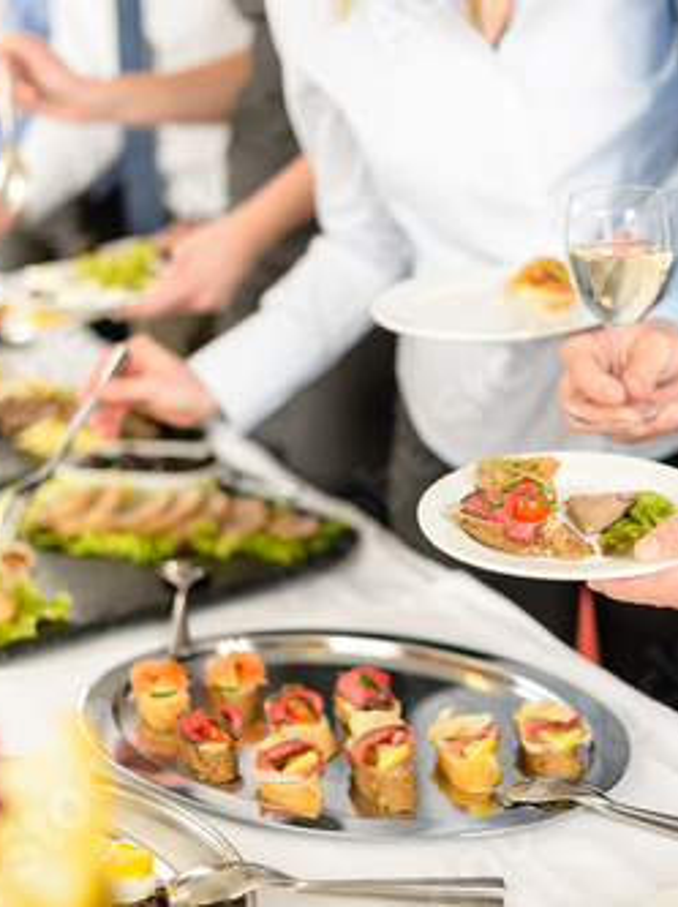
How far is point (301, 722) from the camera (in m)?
1.384
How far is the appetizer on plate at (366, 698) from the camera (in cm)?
145.4
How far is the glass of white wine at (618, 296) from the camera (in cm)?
144.1
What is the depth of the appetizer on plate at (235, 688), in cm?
148.0
